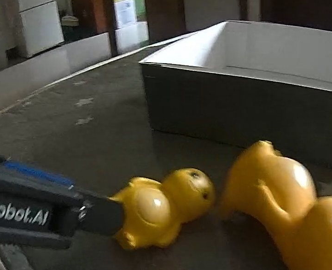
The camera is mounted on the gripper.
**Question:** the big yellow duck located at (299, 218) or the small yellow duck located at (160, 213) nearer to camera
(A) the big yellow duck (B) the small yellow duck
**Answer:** A

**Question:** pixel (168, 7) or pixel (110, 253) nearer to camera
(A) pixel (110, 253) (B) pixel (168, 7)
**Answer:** A

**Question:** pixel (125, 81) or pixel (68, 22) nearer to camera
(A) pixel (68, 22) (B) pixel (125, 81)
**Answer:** B

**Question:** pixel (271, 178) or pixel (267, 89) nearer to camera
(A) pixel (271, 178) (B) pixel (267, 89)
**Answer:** A

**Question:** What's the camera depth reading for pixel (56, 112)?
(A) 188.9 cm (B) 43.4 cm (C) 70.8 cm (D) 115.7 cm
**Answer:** B

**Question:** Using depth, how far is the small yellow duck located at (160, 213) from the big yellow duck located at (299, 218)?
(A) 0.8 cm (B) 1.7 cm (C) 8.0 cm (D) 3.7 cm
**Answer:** C

